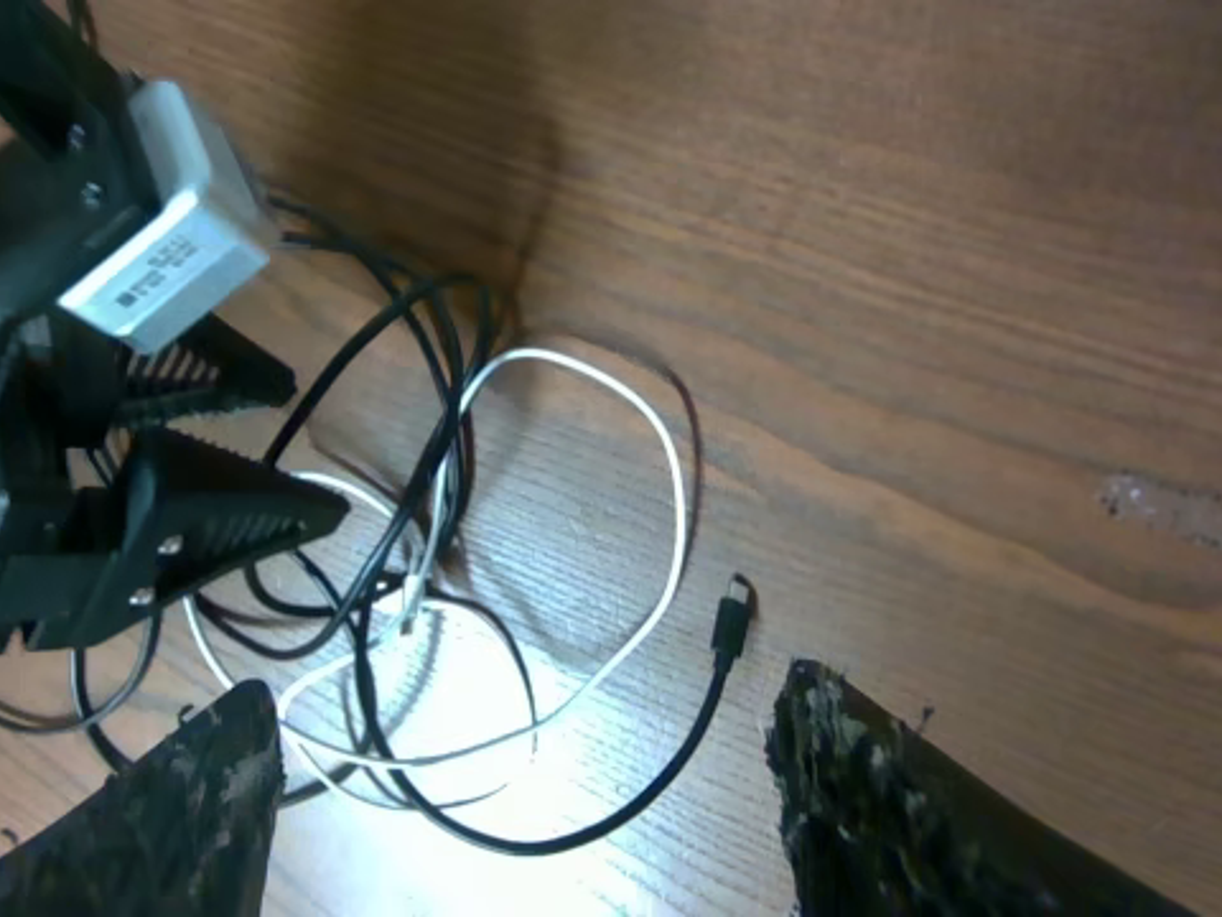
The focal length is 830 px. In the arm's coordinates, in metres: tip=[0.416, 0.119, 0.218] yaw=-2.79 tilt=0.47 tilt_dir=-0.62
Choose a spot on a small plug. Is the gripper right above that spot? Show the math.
Small plug: pixel (731, 622)
Spot straight below the gripper: (676, 523)
Offset right in the image ≈ 0.022 m
Offset up in the image ≈ -0.037 m
Image right, in the arm's axes = (cos(yaw), sin(yaw)) = (cos(-2.79), sin(-2.79)) = (-0.939, -0.344)
Image up, in the arm's axes = (-sin(yaw), cos(yaw)) = (0.344, -0.939)
Move = offset right × image right + offset up × image up = 0.022 × (-0.939, -0.344) + (-0.037) × (0.344, -0.939) = (-0.033, 0.027) m
Goal = tip + move = (0.416, 0.119) + (-0.033, 0.027) = (0.383, 0.146) m
Length of the move = √((-0.033)² + 0.027²) = 0.043 m
Lined up (within 0.02 m)? 0.043 ≥ 0.02, so no
